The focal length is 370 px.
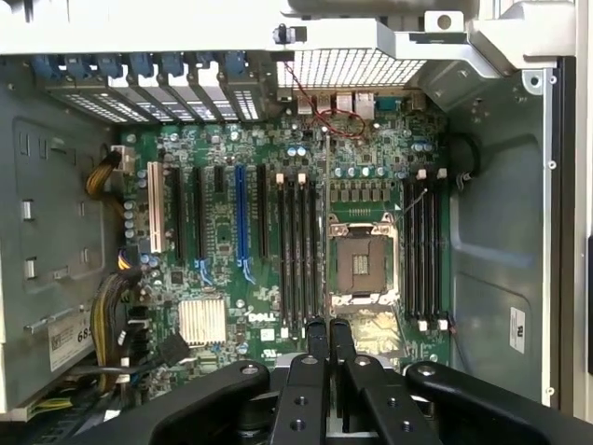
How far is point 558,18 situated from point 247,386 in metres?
0.262

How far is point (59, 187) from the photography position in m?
0.269

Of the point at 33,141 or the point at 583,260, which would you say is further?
the point at 33,141

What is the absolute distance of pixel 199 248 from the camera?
0.353m

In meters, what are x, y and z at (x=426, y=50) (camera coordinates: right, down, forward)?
(0.081, -0.107, 0.228)

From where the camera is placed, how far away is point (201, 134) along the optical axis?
1.177 feet

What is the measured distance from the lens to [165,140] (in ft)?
1.173

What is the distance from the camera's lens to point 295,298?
1.191 ft

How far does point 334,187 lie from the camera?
1.191 ft

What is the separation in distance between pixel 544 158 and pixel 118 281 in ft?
1.010

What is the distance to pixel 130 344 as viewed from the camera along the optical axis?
325 mm

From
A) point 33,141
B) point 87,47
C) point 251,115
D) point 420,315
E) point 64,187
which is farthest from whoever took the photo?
point 420,315

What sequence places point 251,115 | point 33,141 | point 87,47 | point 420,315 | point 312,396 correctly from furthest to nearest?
point 420,315
point 251,115
point 33,141
point 87,47
point 312,396

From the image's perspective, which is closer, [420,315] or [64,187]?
[64,187]

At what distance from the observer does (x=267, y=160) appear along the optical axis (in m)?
0.361

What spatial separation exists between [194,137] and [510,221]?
28.5 cm

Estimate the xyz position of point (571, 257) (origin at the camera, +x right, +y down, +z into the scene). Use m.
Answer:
(0.164, 0.021, 0.216)

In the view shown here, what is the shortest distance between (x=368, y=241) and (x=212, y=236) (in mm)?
155

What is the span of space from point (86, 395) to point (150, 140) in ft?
0.764

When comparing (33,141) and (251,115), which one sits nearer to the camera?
(33,141)

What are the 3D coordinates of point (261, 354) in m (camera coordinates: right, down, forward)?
(-0.035, 0.133, 0.367)

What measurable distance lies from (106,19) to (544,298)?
44.8 cm

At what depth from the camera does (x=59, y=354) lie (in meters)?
0.266
